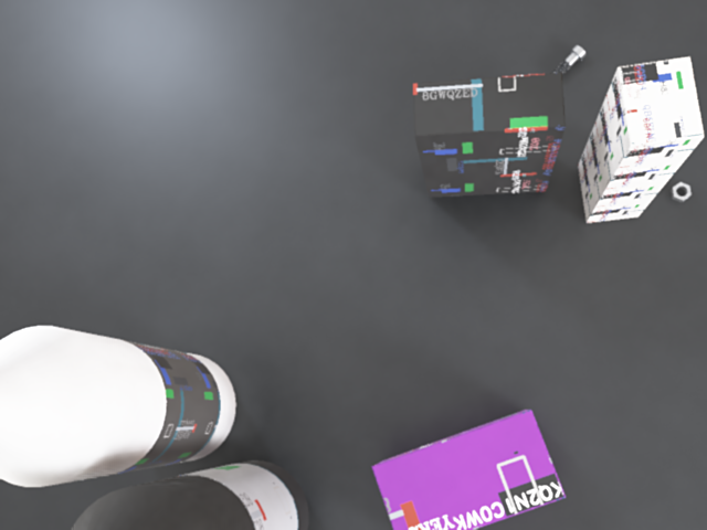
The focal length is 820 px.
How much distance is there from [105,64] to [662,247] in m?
0.51

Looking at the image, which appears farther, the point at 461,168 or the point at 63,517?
the point at 63,517

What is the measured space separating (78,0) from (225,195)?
242mm

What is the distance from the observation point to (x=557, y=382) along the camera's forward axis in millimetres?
642

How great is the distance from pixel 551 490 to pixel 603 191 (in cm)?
20.7

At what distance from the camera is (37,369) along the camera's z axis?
0.42 metres

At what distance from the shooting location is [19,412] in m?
0.41

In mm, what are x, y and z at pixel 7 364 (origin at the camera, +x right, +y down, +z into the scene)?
(-175, 50, 416)

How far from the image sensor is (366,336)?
0.67 metres

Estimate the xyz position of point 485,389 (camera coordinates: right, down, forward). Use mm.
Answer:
(104, 98, 649)

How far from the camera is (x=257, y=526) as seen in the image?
1.675ft

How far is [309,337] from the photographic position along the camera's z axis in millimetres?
677

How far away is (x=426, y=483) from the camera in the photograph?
1.875 feet

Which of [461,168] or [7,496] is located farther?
[7,496]

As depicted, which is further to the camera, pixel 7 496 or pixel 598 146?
pixel 7 496

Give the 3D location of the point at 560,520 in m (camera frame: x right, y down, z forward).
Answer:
(0.157, 0.194, 0.625)

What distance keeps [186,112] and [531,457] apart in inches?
16.29

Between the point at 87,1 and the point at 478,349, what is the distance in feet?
1.56

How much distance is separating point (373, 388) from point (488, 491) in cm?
13.6

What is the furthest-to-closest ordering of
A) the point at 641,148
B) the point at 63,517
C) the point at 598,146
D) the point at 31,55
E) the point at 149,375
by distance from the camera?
the point at 31,55 → the point at 63,517 → the point at 598,146 → the point at 149,375 → the point at 641,148

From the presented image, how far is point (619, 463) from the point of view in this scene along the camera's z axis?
24.62 inches

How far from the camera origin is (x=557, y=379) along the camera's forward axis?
64.3 cm

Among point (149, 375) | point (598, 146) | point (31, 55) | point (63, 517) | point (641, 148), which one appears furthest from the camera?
point (31, 55)
